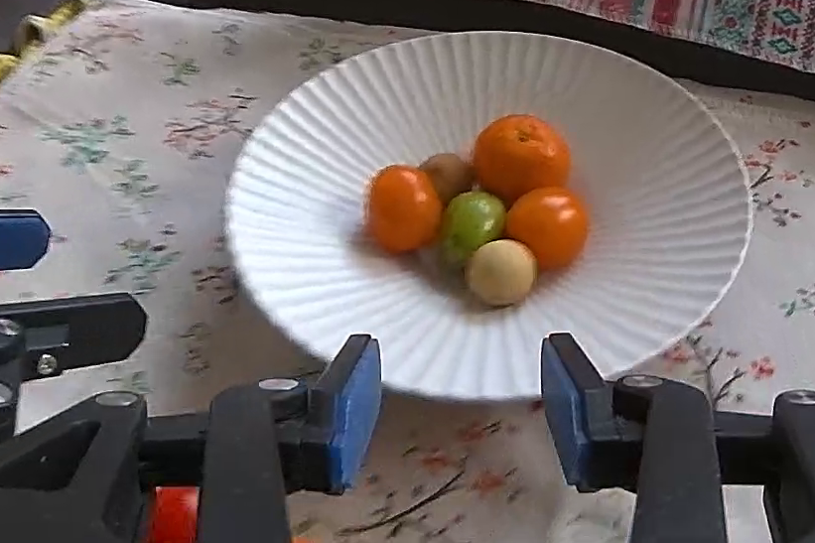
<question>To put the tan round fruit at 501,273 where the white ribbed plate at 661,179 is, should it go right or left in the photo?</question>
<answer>Right</answer>
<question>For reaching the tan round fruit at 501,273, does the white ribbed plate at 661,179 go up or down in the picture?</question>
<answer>Down</answer>
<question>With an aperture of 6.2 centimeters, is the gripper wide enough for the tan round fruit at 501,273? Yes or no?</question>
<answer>Yes</answer>
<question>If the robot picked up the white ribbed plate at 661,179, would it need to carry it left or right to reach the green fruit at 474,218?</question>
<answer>Left</answer>
